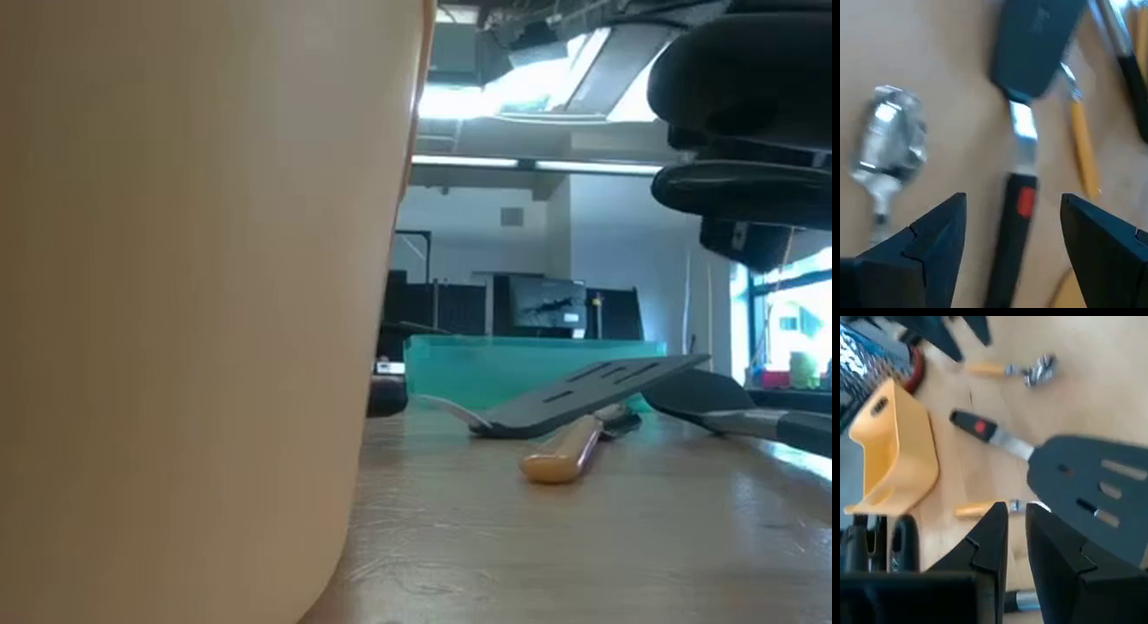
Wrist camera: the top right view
Looking at the image, is the small metal spoon at 889,146 situated on the gripper's left or right?

left

Robot, how far forward along the approach axis is the small metal spoon at 889,146 from your fingertips?

~0.054 m

